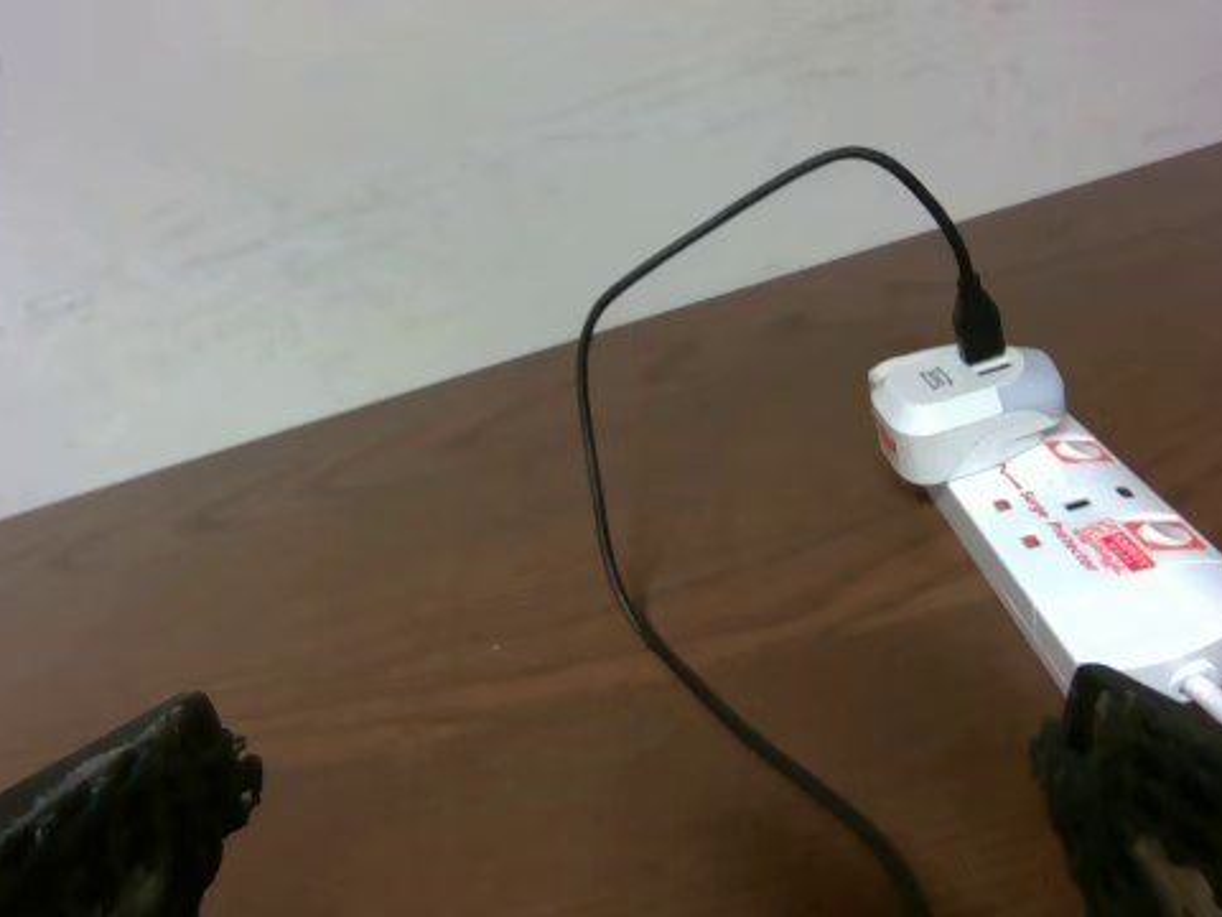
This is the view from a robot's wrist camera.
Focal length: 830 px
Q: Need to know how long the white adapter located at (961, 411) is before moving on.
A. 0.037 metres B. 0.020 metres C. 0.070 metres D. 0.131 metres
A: C
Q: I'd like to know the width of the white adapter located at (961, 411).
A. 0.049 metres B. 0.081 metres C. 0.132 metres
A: A
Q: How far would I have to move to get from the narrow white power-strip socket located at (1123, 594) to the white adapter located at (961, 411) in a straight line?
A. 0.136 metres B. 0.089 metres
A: B
